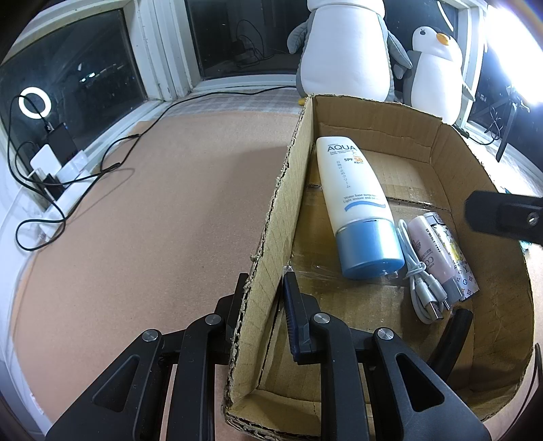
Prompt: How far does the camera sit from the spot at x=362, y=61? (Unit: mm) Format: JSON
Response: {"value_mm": 222}

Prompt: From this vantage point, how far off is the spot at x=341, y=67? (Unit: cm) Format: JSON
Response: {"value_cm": 24.0}

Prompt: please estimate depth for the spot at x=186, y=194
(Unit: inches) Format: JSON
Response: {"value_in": 7.9}

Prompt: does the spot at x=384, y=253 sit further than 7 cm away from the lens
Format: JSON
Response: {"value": true}

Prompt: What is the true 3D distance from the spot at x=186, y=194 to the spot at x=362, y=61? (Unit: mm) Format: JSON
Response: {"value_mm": 319}

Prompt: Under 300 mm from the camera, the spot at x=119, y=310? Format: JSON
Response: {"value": true}

